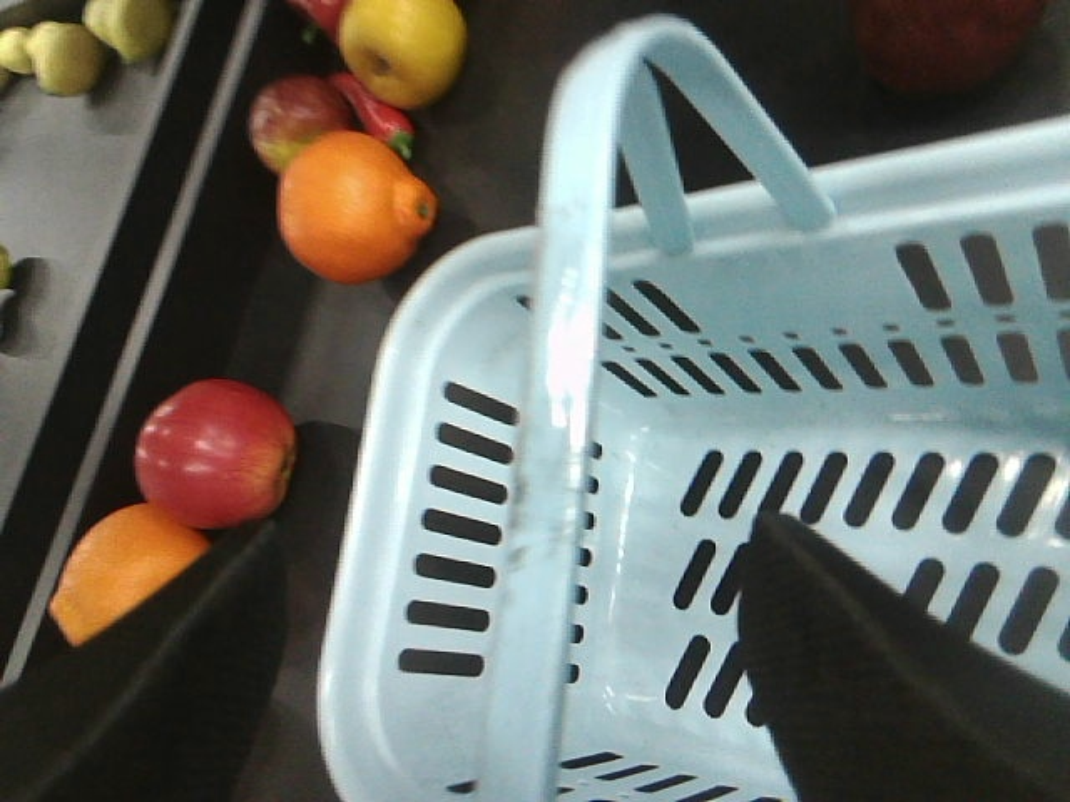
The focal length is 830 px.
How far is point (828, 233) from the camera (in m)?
0.225
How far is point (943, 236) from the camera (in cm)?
21.2
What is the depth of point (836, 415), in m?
0.335
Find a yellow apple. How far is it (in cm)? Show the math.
Pixel: (403, 45)
Opposite edges: (341, 54), (463, 54)
Apparent size = 463 − 341 = 122 px
True size ≈ 7.8 cm
Distance = focal length × true size ÷ apparent size = 830 × 7.8 ÷ 122 = 53.1 cm
